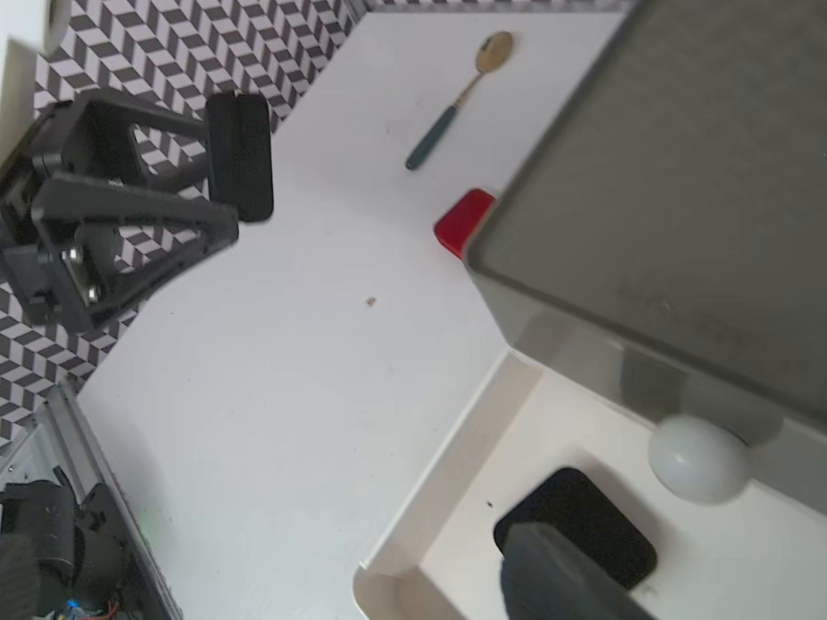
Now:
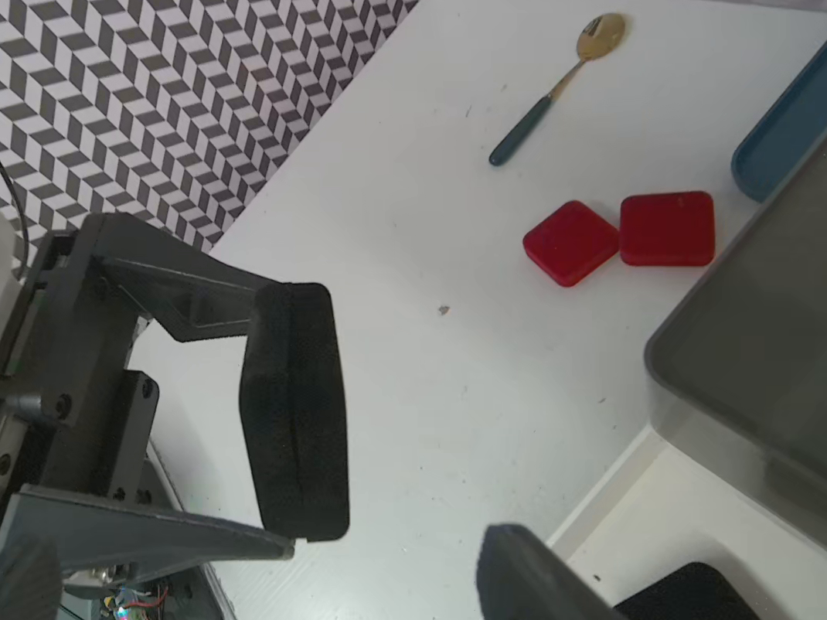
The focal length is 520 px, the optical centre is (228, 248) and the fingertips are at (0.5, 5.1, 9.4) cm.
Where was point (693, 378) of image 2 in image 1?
[508, 269]
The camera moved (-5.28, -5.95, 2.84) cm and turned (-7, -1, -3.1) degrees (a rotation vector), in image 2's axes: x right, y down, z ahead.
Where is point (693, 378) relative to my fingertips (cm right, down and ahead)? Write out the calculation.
In image 1: (508, 269)
Lens distortion: small
Without the rotation = (508, 269) rotated by (7, 1, 3.1) degrees = (520, 221)
Shift in x = 520 − 693 = -173 px
Pixels from centre = 520 − 228 = 292 px
Depth = (focal length × move right − pixels from centre × move ahead) ÷ shift = (520 × (-5.28) − 292 × 2.84) ÷ (-173) = (-2745.6 − 829.28) ÷ (-173) = -3574.88 ÷ (-173) = 20.7 cm
Right of the camera ≈ 18.5 cm
Down from the camera ≈ 4.8 cm
Offset = (right, down, depth) − fingertips = (18.5, 4.8, 20.7) − (0.5, 5.1, 9.4) = (18.0, -0.3, 11.3) cm
Is that point where the fingertips would close? no
